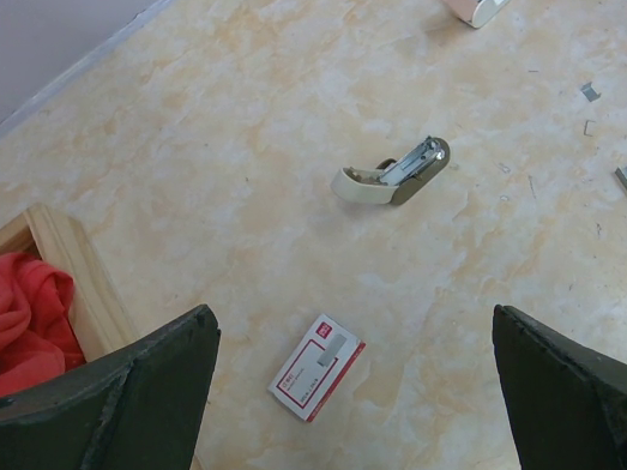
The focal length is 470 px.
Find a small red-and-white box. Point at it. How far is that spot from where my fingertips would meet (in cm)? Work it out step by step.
Where the fingertips would meet: at (355, 319), depth: about 14.9 cm
Small red-and-white box: at (329, 348), depth: about 33.6 cm
Ahead = object depth - fingertip depth = 33.6 - 14.9 = 18.7 cm
Right of the fingertips: about -1.8 cm
Down from the fingertips: about 4.5 cm
Straight-line distance = sqrt(ahead^2 + right^2 + down^2) = sqrt(18.7^2 + (-1.8)^2 + 4.5^2) = 19.3 cm
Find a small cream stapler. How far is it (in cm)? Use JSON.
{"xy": [475, 5], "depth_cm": 38.1}
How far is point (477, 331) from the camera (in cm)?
32.8
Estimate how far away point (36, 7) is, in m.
0.442
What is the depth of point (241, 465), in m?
0.336
